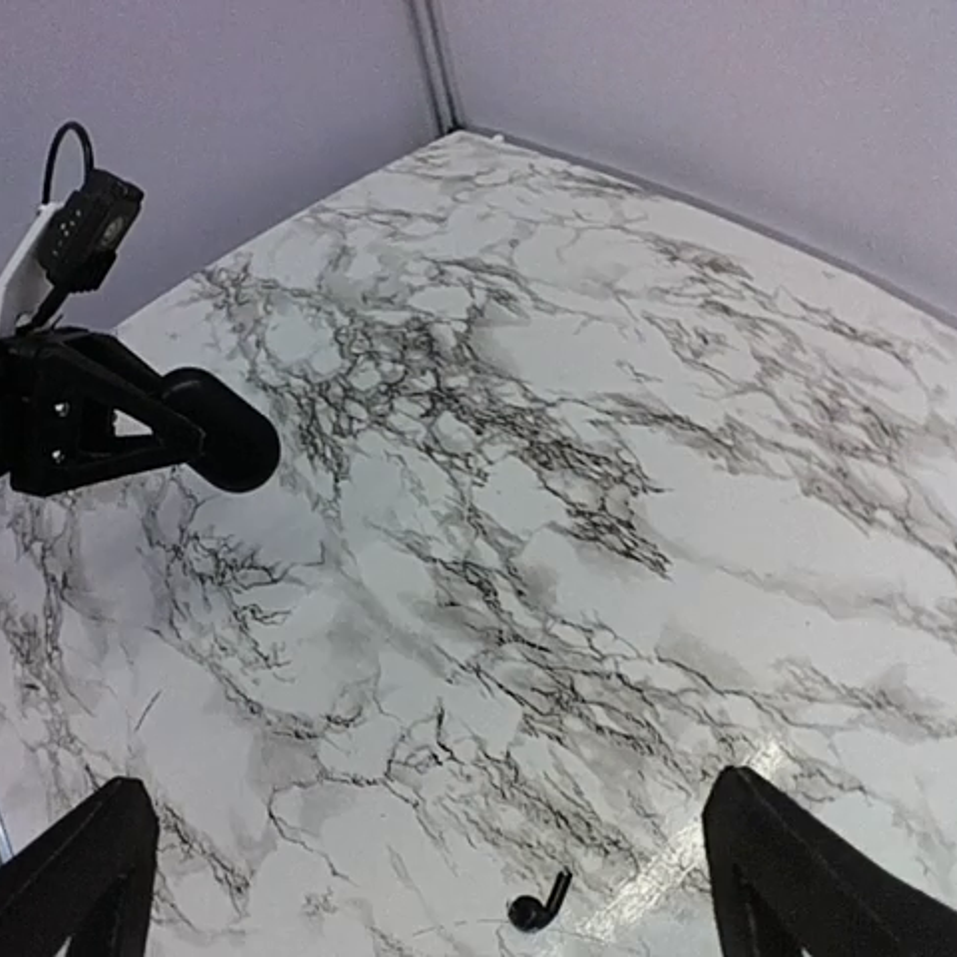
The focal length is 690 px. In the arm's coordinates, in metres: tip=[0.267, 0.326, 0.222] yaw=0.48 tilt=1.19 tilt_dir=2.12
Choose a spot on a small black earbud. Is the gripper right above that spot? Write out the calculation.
Small black earbud: at (531, 916)
Spot straight below the gripper: (526, 919)
Error right in the picture ≈ 0.002 m
Error up in the picture ≈ 0.001 m
Picture right, in the arm's axes = (cos(yaw), sin(yaw)) = (cos(0.48), sin(0.48)) = (0.887, 0.462)
Picture up, in the arm's axes = (-sin(yaw), cos(yaw)) = (-0.462, 0.887)
Move = error right × picture right + error up × picture up = 0.002 × (0.887, 0.462) + 0.001 × (-0.462, 0.887) = (0.001, 0.002) m
Goal = tip + move = (0.267, 0.326) + (0.001, 0.002) = (0.268, 0.328) m
Length of the move = √(0.001² + 0.002²) = 0.002 m
Lined up (within 0.02 m)? 0.002 < 0.02, so yes
